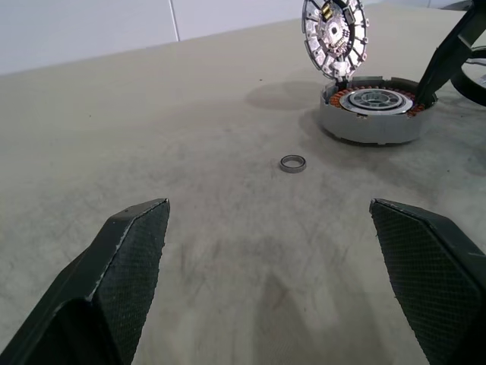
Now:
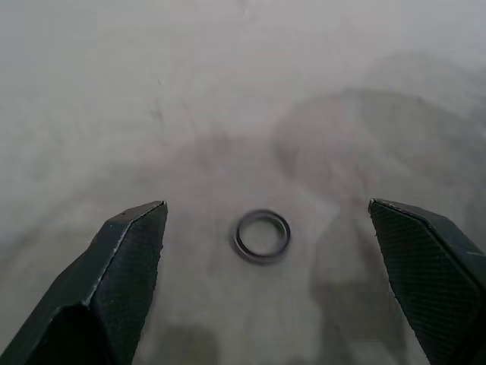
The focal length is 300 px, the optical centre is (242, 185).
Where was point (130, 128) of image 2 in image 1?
[222, 137]
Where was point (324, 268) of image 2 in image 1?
[327, 168]
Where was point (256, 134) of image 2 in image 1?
[285, 132]
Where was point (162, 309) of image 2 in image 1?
[262, 184]
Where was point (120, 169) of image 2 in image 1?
[223, 151]
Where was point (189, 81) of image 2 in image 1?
[244, 116]
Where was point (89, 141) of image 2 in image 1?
[203, 144]
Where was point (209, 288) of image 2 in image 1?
[279, 179]
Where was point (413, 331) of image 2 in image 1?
on the gripper
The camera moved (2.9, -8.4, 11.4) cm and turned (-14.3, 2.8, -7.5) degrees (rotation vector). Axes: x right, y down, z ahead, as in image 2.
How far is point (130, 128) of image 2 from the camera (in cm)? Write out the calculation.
Same point in image 1: (222, 137)
Lens distortion: small
Corrected for the turn = (222, 137) rotated by (14.3, -2.8, 7.5) degrees = (217, 52)
Shift in x = 217 - 130 = 87 px
Pixels from centre = 217 - 242 = -25 px
Depth = (focal length * move right - pixels from centre * move ahead) / shift = (300 * 2.9 - (-25) * 11.4) / 87 = (870 - (-285)) / 87 = 1155 / 87 = 13.3 cm
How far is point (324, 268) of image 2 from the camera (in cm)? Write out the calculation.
Same point in image 1: (327, 168)
Lens distortion: small
Corrected for the turn = (327, 168) rotated by (14.3, -2.8, 7.5) degrees = (321, 102)
Shift in y = 102 - 268 = -166 px
Pixels from centre = 102 - 185 = -83 px
Depth = (focal length * move down - pixels from centre * move ahead) / shift = (300 * (-8.4) - (-83) * 11.4) / (-166) = (-2520 - (-946.2)) / (-166) = -1573.8 / (-166) = 9.5 cm
